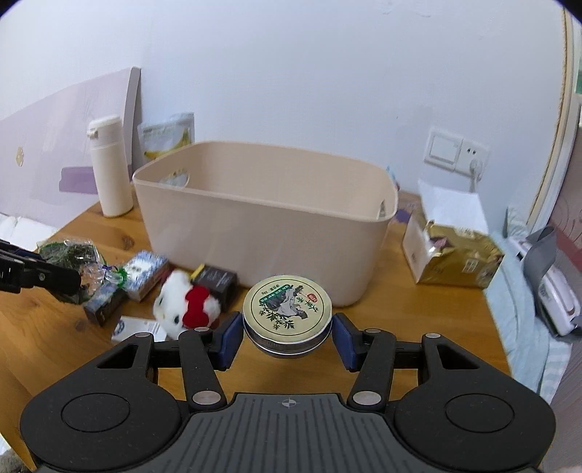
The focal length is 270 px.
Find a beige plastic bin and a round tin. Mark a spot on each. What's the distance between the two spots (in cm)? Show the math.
Beige plastic bin: pixel (259, 212), depth ≈ 22.8 cm
Round tin: pixel (286, 311), depth ≈ 13.8 cm
Gap across the image ≈ 6.9 cm
Depth gap = 22.8 - 13.8 = 9.0 cm
Straight-line distance = √(gap across the image² + depth gap²) = √(6.9² + 9.0²) = 11.3 cm
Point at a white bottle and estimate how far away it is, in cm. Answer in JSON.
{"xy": [106, 132], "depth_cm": 33.1}
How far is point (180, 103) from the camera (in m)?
0.608
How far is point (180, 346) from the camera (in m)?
0.085
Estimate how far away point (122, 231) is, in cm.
38.8
